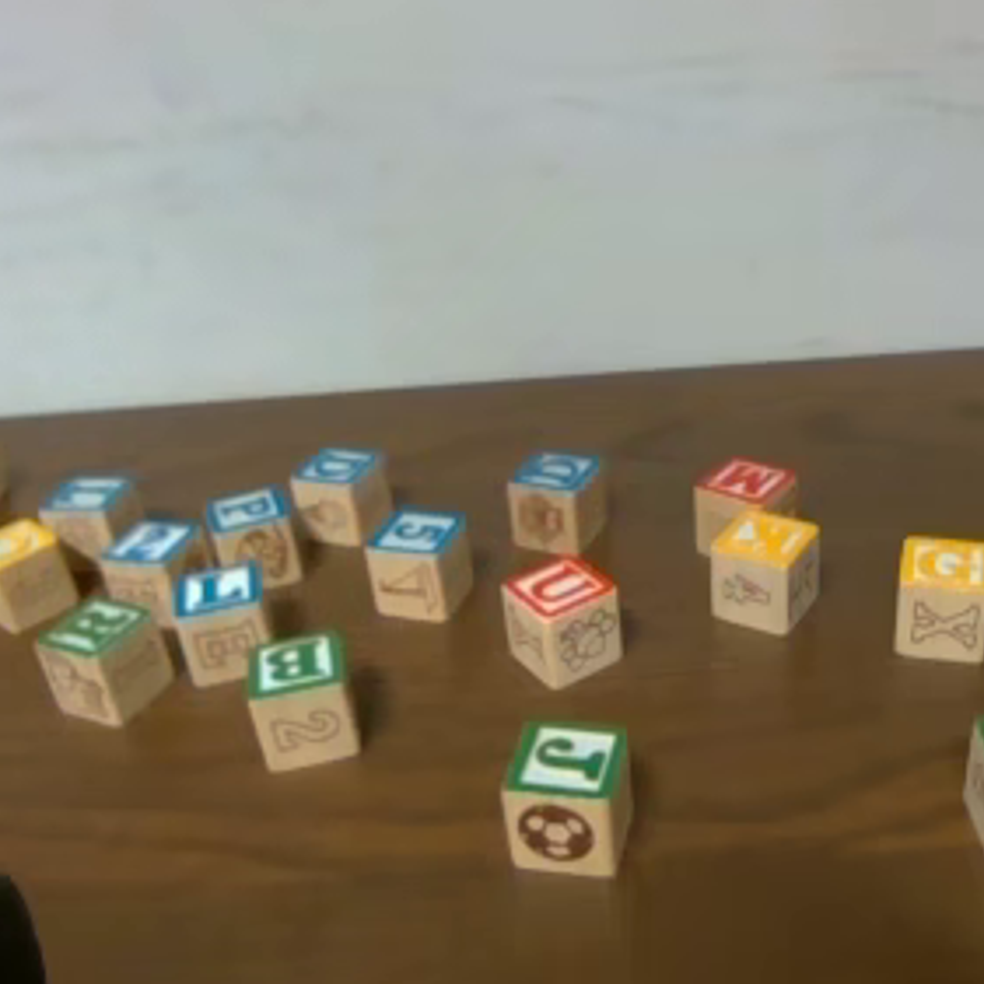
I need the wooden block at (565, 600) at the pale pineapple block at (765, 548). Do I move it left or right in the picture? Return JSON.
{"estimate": "right"}
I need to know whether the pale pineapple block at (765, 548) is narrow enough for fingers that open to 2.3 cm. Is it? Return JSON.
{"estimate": false}
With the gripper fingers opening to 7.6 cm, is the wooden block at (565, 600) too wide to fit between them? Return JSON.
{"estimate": false}
